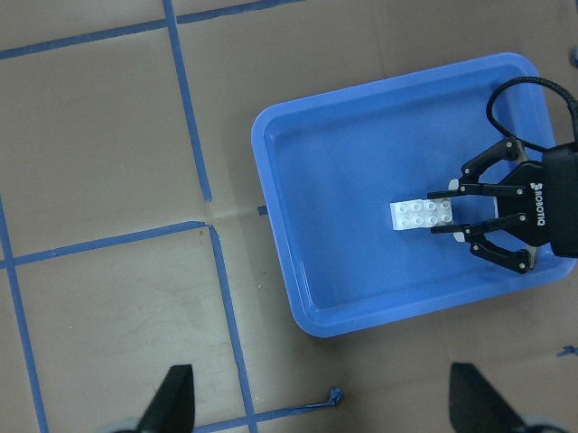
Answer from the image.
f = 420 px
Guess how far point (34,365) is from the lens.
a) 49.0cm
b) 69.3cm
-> a) 49.0cm
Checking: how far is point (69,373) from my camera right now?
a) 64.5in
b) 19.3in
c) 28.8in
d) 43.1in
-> b) 19.3in
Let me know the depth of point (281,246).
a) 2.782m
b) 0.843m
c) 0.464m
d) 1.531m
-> c) 0.464m
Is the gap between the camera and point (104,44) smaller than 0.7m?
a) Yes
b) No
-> a) Yes
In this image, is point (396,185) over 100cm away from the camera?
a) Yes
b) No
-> b) No
